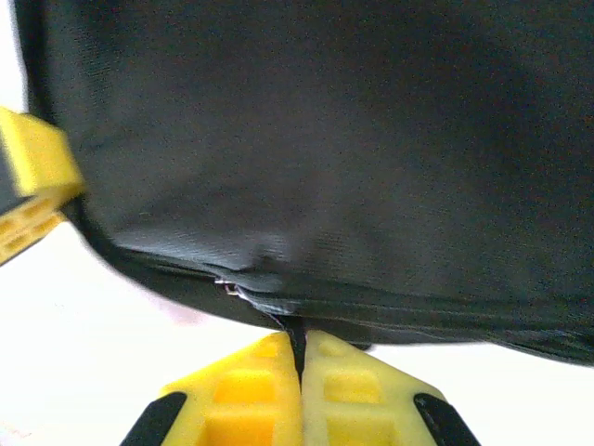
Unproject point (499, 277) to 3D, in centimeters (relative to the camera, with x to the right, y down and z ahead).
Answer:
(8.6, 2.3, 15.1)

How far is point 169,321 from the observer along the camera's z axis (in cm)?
24.7

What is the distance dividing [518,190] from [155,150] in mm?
166

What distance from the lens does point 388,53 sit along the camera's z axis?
0.567 ft

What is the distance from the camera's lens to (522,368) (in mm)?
173

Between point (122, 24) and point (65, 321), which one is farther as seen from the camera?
point (65, 321)

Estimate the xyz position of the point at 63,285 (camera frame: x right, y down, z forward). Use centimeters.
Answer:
(-18.2, 5.1, 28.5)

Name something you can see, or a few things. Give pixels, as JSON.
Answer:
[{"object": "small metal slider", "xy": [227, 287]}]

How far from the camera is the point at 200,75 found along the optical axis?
0.588 ft

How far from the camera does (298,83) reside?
0.17m

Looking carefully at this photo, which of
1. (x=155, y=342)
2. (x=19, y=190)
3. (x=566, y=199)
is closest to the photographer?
(x=19, y=190)

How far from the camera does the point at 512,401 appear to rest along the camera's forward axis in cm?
17.4

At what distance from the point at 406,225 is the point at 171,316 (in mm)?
172

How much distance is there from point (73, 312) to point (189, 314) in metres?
0.11

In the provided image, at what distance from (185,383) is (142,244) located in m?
0.09

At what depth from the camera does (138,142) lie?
16.8cm

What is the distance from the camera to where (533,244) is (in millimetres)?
157

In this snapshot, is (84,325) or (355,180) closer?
(355,180)
